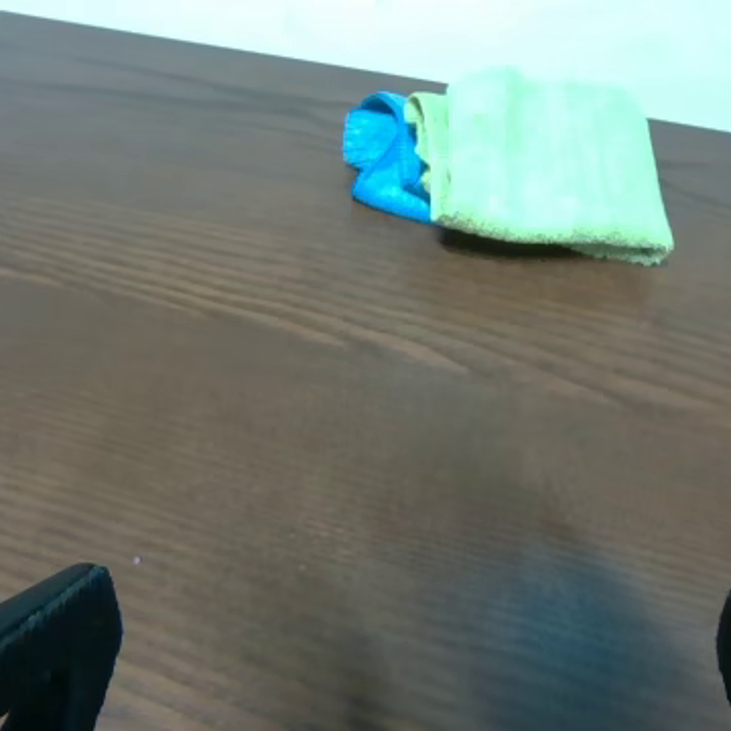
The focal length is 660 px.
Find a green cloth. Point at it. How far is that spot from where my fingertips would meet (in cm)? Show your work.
Where the fingertips would meet: at (406, 600), depth ≈ 9.5 cm
Green cloth: at (551, 163), depth ≈ 38.0 cm
Forward = object depth − fingertip depth = 38.0 − 9.5 = 28.5 cm
Right of the fingertips ≈ 8.0 cm
Down from the fingertips ≈ -15.1 cm
Straight-line distance = √(forward² + right² + down²) = √(28.5² + 8.0² + (-15.1)²) = 33.2 cm
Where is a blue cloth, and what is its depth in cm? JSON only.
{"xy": [384, 159], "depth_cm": 41.7}
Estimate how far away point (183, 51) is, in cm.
59.3
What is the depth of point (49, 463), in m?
0.271
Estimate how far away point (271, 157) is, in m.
0.467
